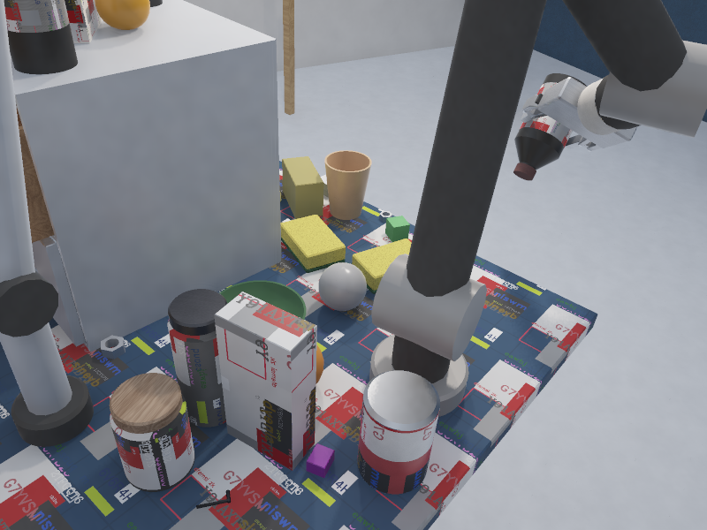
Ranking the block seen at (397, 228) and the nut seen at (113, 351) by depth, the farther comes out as the block.
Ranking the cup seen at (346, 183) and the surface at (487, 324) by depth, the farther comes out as the cup seen at (346, 183).
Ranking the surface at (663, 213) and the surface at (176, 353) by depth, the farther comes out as the surface at (663, 213).
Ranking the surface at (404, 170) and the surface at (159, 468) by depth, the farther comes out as the surface at (404, 170).
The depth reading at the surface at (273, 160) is 81.4 cm.
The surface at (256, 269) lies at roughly 89.3 cm from the camera.
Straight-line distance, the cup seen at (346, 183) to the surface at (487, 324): 32.1 cm.
